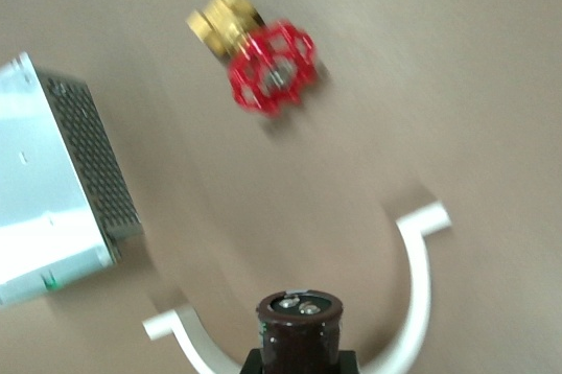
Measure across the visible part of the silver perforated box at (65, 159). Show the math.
Real size ≈ 13.0 cm
Opposite edges: (65, 77), (65, 284)
Apparent size = 284 - 77 = 207 px
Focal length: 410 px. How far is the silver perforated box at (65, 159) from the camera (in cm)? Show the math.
Distance = focal length × real size / apparent size = 410 × 13.0 / 207 = 25.7 cm
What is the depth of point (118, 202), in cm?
26.1
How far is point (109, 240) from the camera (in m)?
0.243
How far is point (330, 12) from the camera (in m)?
0.231
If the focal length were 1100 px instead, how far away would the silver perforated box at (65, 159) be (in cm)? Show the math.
Distance = focal length × real size / apparent size = 1100 × 13.0 / 207 = 69.1 cm
